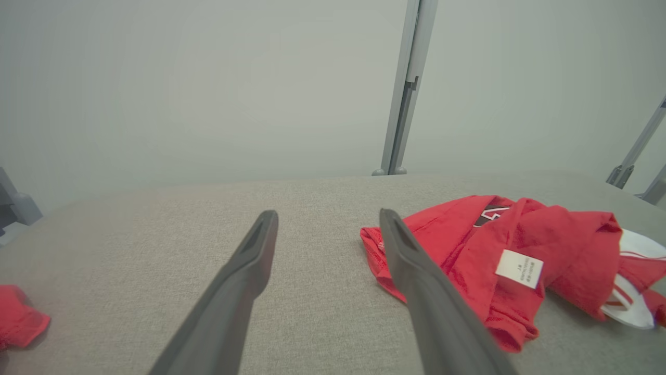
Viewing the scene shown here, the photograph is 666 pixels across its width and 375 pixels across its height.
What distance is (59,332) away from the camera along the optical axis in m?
0.197

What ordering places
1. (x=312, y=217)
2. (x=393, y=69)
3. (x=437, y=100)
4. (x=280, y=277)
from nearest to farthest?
(x=280, y=277) → (x=312, y=217) → (x=393, y=69) → (x=437, y=100)

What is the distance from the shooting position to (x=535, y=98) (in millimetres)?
754

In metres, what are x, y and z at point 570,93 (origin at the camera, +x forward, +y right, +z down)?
(0.762, 0.738, -0.334)

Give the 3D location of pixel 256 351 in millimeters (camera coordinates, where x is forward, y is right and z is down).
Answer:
(196, -60, 117)

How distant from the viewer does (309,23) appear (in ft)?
1.798

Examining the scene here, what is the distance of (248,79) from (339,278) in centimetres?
52.1

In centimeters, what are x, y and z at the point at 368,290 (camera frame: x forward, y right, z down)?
(24.5, 3.4, 8.7)

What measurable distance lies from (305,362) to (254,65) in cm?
59.0

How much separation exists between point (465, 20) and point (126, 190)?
0.958 m

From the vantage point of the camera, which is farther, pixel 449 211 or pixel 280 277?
pixel 449 211

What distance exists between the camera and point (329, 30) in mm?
564

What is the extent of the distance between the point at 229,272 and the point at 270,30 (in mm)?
615

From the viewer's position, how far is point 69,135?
0.549 m

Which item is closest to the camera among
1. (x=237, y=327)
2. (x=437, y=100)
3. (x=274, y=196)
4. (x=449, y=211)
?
(x=237, y=327)

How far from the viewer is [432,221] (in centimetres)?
29.2

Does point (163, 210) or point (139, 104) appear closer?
point (163, 210)

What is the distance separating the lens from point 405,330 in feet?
0.708

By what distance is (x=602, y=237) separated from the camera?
22.5cm

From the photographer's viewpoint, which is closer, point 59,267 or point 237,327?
point 237,327

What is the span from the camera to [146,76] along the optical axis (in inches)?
20.85

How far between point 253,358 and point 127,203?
320mm

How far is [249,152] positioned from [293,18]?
12.77 inches
